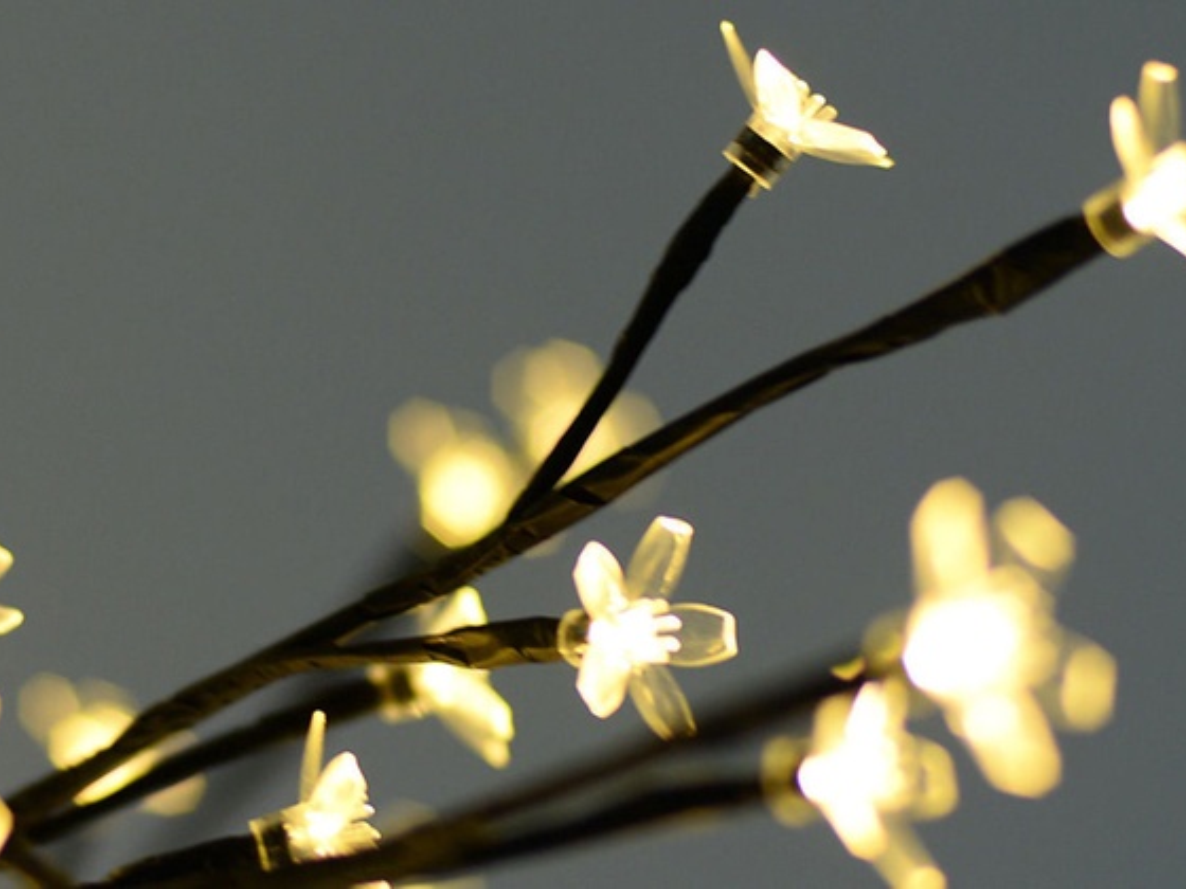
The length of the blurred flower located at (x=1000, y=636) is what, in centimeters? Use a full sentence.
At its longest, the blurred flower located at (x=1000, y=636) measures roughly 3.4 centimeters.
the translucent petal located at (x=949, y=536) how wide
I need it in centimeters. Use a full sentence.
The true width of the translucent petal located at (x=949, y=536) is 0.8 centimeters.
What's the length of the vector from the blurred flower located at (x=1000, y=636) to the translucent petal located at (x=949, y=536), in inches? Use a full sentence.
The estimated distance from the translucent petal located at (x=949, y=536) to the blurred flower located at (x=1000, y=636) is 0.5 inches.
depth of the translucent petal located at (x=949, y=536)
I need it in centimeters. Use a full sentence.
The translucent petal located at (x=949, y=536) has a depth from the camera of 25.5 centimeters.
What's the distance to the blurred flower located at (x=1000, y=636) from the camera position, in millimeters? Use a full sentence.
The range from the camera to the blurred flower located at (x=1000, y=636) is 254 millimeters.
